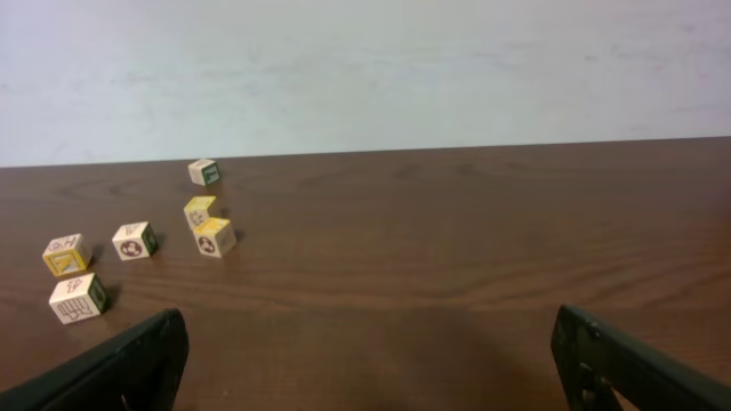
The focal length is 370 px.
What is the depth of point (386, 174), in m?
0.544
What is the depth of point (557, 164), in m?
0.534
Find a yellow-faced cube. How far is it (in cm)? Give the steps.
Location: (214, 232)
Edges: (209, 218), (221, 255)
Size in pixels = √((221 - 209)² + (255 - 218)²) = 39 px
Real size ≈ 4.3 cm
Distance from the camera = focal length · real size / size in pixels = 370 · 4.3 / 39 = 40.8 cm
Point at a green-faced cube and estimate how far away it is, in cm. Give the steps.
Location: (203, 171)
Edges: (191, 178), (216, 165)
Size in pixels = √((216 - 191)² + (178 - 165)²) = 28 px
Real size ≈ 4.1 cm
Distance from the camera = focal length · real size / size in pixels = 370 · 4.1 / 28 = 54.2 cm
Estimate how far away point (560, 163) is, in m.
0.537
